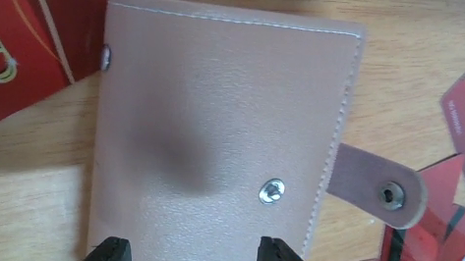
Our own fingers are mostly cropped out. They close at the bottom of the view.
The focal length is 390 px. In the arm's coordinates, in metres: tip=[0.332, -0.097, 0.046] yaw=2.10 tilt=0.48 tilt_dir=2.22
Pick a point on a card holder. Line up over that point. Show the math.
Card holder: at (224, 101)
Spot straight below the gripper: (171, 226)
Offset right in the picture ≈ 0.015 m
Offset up in the picture ≈ 0.035 m
Picture right, in the arm's axes = (cos(yaw), sin(yaw)) = (cos(2.10), sin(2.10)) = (-0.505, 0.863)
Picture up, in the arm's axes = (-sin(yaw), cos(yaw)) = (-0.863, -0.505)
Move = offset right × picture right + offset up × picture up = 0.015 × (-0.505, 0.863) + 0.035 × (-0.863, -0.505) = (-0.038, -0.005) m
Goal = tip + move = (0.332, -0.097) + (-0.038, -0.005) = (0.294, -0.102) m
Distance to move = √((-0.038)² + (-0.005)²) = 0.038 m
Lined up before the move (within 0.02 m)? 0.038 ≥ 0.02, so no
